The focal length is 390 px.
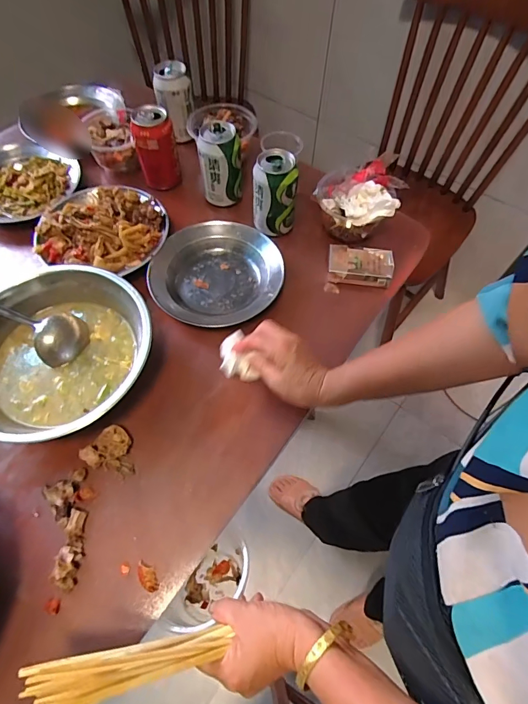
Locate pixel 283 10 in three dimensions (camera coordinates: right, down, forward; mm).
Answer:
(59, -1056, 1203)

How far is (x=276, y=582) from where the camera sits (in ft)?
3.459

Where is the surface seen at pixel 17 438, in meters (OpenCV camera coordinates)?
(-0.255, 0.090, 0.403)

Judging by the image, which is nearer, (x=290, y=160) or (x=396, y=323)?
(x=290, y=160)

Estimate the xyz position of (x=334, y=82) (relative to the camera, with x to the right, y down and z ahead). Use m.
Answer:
(0.242, -0.923, 1.333)

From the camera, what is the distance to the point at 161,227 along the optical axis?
60.6cm

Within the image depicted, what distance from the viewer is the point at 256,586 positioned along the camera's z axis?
40.57 inches

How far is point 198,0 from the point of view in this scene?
3.964 feet

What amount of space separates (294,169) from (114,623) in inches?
23.12

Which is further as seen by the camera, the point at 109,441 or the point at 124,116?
the point at 124,116

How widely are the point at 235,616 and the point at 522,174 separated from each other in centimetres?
129.8

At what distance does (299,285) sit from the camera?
57.1cm

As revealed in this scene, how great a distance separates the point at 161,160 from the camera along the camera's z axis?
24.81 inches

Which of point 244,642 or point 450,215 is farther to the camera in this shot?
point 450,215

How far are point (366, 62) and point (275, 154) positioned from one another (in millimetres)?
978

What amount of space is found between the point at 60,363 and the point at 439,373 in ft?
1.445

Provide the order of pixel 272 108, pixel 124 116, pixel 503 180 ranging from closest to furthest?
pixel 124 116, pixel 503 180, pixel 272 108

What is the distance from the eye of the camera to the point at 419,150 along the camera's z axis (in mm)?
1242

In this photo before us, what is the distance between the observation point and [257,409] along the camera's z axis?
497 millimetres

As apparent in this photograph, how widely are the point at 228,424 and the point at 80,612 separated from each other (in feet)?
0.788

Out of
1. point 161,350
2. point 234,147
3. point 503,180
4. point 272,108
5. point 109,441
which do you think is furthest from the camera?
point 272,108

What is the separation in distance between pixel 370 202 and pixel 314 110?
1104mm

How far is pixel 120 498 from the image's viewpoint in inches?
17.05
